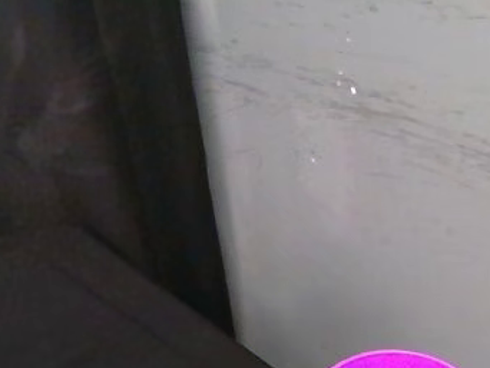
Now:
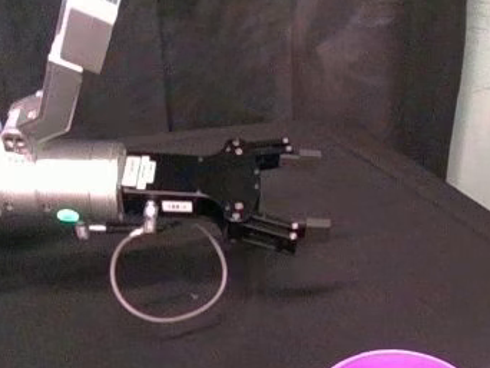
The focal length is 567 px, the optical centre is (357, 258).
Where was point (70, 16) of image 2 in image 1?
out of view
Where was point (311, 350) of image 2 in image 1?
out of view
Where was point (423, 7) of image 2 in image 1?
[132, 85]
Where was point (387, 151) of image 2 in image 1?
[109, 263]
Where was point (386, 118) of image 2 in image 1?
[123, 209]
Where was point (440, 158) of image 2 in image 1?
[206, 233]
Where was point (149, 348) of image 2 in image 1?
out of view
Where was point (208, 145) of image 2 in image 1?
out of view
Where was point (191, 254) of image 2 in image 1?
out of view
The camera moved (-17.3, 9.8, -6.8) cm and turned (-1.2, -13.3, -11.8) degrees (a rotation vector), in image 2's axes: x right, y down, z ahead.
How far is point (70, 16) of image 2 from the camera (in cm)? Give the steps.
In image 1: out of view, so can't triangulate
Depth by eye ≈ 29.3 cm
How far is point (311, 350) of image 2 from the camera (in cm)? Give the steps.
In image 1: out of view, so can't triangulate
Depth by eye ≈ 43.4 cm
